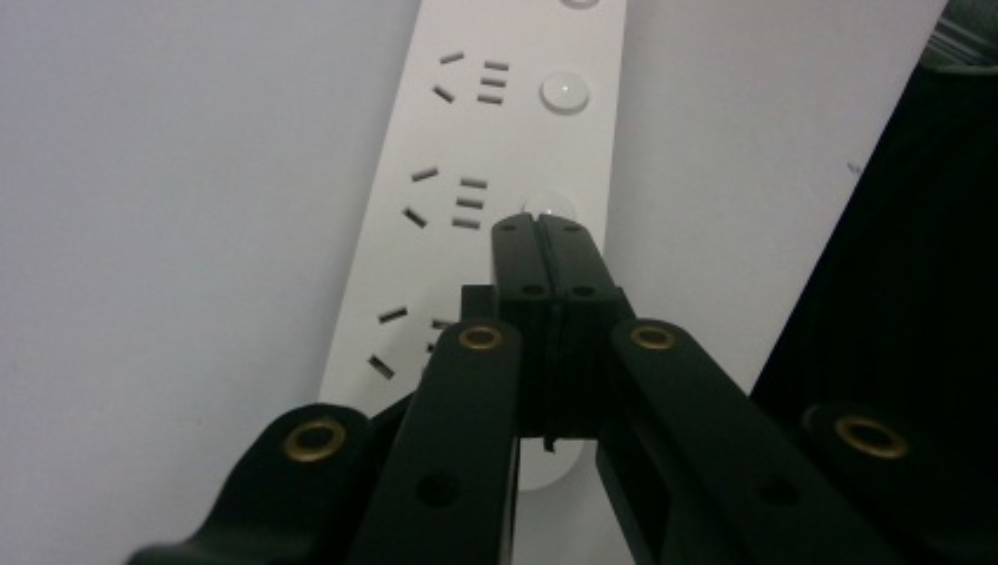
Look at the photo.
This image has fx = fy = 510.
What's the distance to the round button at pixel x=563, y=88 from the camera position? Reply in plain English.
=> Around 0.16 m.
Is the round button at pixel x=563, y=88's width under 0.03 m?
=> Yes.
